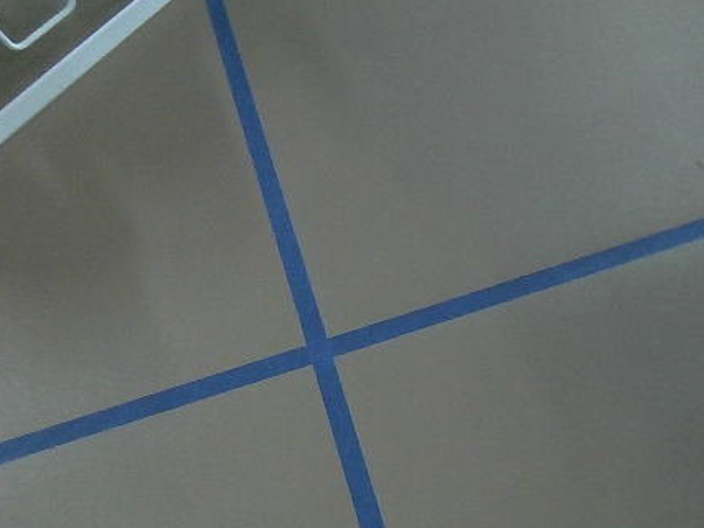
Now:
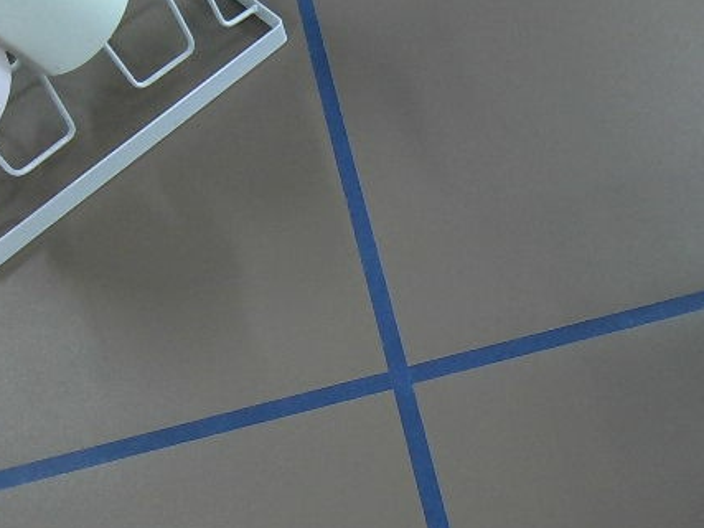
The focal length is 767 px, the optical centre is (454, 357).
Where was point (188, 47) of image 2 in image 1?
[69, 2]
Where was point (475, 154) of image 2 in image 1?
[392, 103]
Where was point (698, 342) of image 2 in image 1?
[642, 292]
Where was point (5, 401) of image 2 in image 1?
out of view
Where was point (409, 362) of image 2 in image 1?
[329, 334]
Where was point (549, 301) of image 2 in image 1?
[480, 258]
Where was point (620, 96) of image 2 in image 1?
[548, 32]
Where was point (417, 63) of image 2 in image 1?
[325, 8]
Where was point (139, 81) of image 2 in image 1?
[15, 43]
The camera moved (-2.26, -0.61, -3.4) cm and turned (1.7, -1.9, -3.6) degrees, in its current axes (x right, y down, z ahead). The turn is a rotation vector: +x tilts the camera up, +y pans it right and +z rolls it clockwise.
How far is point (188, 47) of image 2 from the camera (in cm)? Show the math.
In image 1: (69, 2)
Lens distortion: small
Without the rotation = (69, 2) rotated by (-1.7, 1.9, 3.6) degrees = (127, 13)
Shift in x = 127 - 188 = -61 px
Pixels from centre = 127 - 454 = -327 px
Depth = (focal length × move right - pixels from centre × move ahead) / shift = (767 × (-2.26) - (-327) × (-3.4)) / (-61) = (-1733.42 - 1111.8) / (-61) = -2845.22 / (-61) = 46.6 cm
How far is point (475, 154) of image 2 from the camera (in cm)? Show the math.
In image 1: (392, 103)
Lens distortion: small
Without the rotation = (392, 103) rotated by (-1.7, 1.9, 3.6) degrees = (433, 126)
Shift in x = 433 - 475 = -42 px
Pixels from centre = 433 - 454 = -21 px
Depth = (focal length × move right - pixels from centre × move ahead) / shift = (767 × (-2.26) - (-21) × (-3.4)) / (-42) = (-1733.42 - 71.4) / (-42) = -1804.82 / (-42) = 43.0 cm
